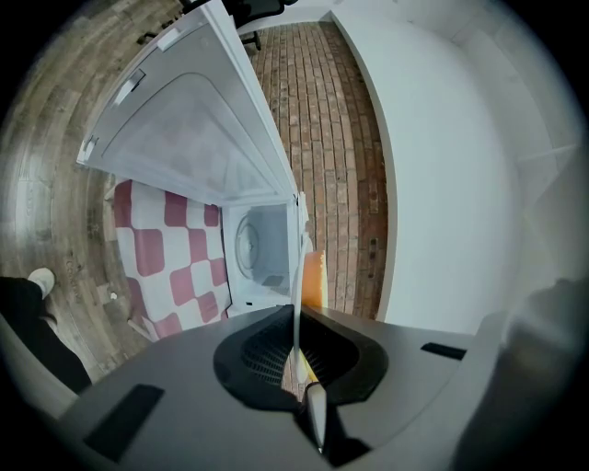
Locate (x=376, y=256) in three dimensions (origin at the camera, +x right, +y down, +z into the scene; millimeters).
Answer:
(450, 113, 686)

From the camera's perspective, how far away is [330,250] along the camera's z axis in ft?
2.35

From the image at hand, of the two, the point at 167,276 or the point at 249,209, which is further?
the point at 249,209

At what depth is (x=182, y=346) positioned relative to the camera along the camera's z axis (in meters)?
0.04

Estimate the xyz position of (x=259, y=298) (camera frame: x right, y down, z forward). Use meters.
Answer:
(-0.103, 0.192, 0.394)

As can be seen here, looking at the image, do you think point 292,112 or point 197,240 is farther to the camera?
point 292,112

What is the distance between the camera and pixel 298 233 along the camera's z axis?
362 mm

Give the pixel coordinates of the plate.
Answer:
[297, 317]

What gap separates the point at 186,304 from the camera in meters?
0.26

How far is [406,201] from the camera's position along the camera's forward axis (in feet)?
1.69

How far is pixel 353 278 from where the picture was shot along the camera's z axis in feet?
2.34

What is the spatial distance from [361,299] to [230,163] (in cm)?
86.7

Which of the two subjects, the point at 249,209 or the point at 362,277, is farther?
the point at 362,277

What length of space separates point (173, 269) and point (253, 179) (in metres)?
0.26

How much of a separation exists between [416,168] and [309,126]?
1.967ft

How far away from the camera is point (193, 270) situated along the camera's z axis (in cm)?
29.9

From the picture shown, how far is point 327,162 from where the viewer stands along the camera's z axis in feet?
2.21

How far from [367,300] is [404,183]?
0.65 m
